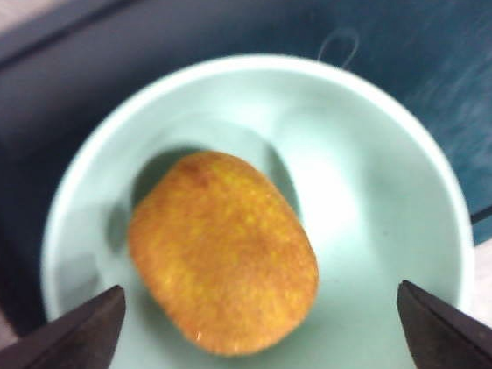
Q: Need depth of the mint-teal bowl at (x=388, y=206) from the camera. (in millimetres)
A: Approx. 160mm.
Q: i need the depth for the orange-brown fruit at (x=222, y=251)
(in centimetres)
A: Approx. 12.6cm.
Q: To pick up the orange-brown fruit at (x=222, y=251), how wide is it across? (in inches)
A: Approx. 2.2in.
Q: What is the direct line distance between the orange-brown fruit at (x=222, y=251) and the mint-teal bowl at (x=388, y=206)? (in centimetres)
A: Approx. 7.3cm.
